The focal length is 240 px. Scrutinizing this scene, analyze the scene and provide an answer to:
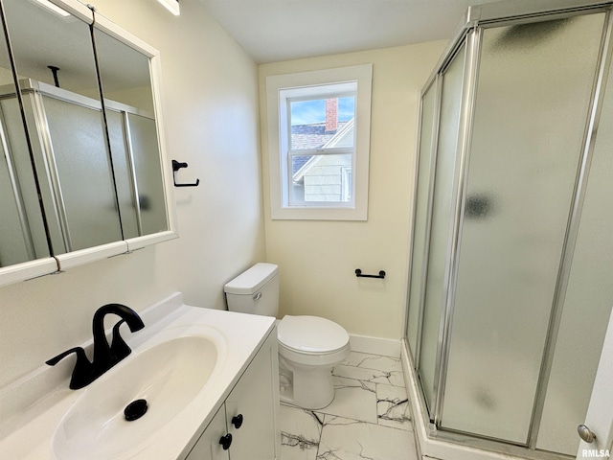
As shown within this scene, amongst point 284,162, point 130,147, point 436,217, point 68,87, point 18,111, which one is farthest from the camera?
point 284,162

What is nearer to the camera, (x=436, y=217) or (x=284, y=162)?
(x=436, y=217)

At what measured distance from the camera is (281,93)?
1863 millimetres

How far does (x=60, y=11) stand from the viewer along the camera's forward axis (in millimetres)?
651

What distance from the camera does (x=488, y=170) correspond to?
96cm

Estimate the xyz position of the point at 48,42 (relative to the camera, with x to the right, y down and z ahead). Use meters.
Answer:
(-0.70, -0.51, 0.66)

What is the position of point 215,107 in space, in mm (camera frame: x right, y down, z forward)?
(-511, -682, 1357)

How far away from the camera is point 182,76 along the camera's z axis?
44.5 inches

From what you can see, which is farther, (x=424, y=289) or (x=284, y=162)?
(x=284, y=162)

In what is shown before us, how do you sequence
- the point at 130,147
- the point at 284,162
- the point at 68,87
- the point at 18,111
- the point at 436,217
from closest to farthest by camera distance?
the point at 18,111
the point at 68,87
the point at 130,147
the point at 436,217
the point at 284,162

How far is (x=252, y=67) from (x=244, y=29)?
335 millimetres

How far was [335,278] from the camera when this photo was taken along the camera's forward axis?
2.00 m

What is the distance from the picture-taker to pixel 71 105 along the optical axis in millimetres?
711

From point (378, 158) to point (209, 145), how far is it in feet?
3.75

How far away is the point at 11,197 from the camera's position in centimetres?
58

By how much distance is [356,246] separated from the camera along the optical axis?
75.2 inches

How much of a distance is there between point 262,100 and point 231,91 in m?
0.41

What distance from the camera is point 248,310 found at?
146 centimetres

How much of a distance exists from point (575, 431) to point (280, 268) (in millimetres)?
1817

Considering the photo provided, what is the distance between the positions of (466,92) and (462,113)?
0.07 metres

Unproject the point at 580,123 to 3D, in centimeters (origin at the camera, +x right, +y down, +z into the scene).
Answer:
(100, -39, 89)

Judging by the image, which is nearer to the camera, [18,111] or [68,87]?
[18,111]

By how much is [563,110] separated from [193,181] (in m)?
1.55
